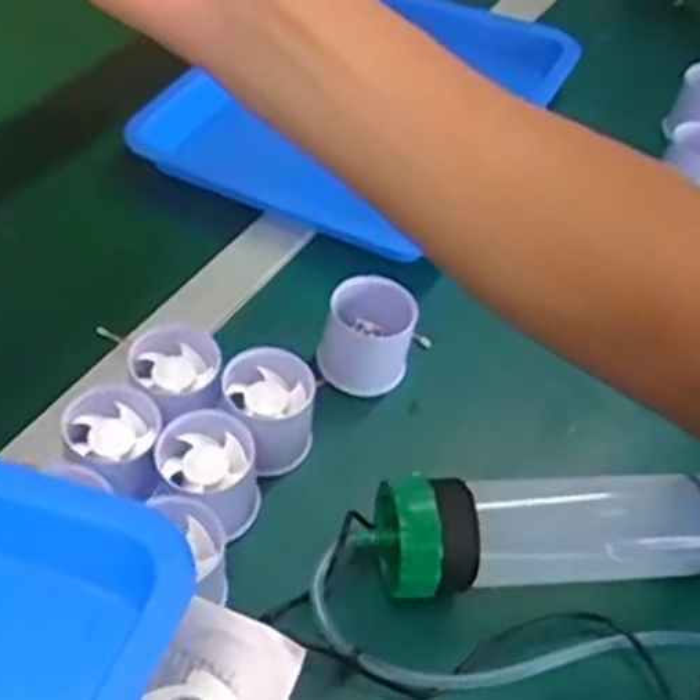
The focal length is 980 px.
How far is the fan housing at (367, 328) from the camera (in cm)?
60.3
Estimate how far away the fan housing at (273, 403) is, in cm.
55.6
